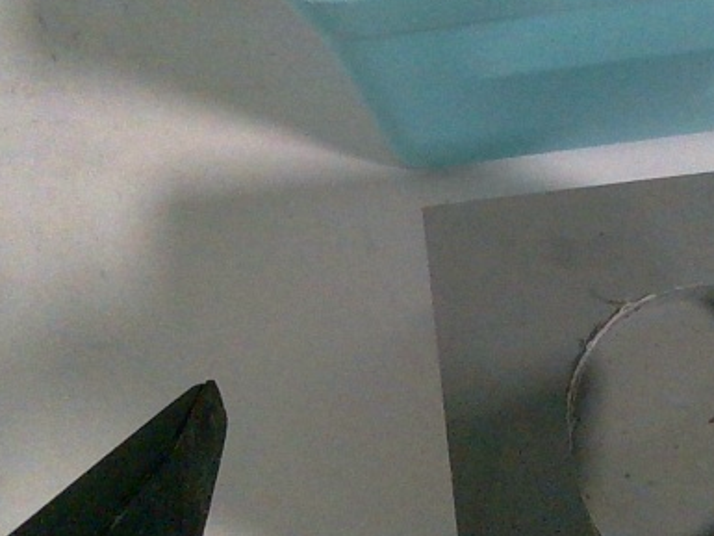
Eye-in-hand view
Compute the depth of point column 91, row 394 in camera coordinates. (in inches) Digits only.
8.5
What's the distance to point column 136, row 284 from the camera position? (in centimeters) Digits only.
22.2
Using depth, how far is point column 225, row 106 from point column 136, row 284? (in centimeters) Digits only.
6.0
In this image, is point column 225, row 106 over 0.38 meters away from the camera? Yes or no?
no
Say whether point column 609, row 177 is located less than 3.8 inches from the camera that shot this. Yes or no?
no
